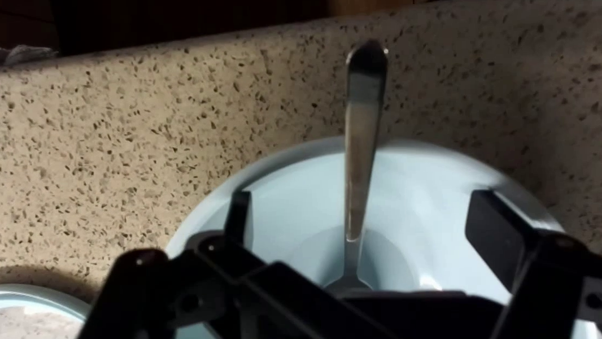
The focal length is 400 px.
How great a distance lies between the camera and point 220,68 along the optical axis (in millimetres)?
223

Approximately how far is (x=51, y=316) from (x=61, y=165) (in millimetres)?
104

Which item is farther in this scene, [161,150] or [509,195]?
[161,150]

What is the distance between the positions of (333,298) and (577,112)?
0.20 m

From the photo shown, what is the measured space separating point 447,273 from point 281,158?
124 millimetres

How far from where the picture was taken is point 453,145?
22.8 centimetres

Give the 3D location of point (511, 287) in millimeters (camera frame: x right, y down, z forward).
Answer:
(69, 38, 133)

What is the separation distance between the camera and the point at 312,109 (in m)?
0.23

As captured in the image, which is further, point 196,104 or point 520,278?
point 196,104

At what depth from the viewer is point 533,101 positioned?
22.0cm

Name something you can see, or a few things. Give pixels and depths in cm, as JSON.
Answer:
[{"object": "metal spoon", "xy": [363, 151], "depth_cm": 14.1}, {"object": "light blue bowl", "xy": [427, 199], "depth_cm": 19.9}]

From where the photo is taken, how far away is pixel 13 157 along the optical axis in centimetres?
23.9

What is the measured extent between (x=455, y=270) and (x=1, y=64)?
42.3 centimetres

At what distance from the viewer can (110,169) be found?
0.24 m

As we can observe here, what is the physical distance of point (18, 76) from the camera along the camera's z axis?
229 mm

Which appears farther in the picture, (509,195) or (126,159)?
(126,159)

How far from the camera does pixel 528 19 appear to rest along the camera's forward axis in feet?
0.69

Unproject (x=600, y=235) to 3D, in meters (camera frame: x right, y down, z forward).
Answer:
(0.172, 0.038, 0.235)
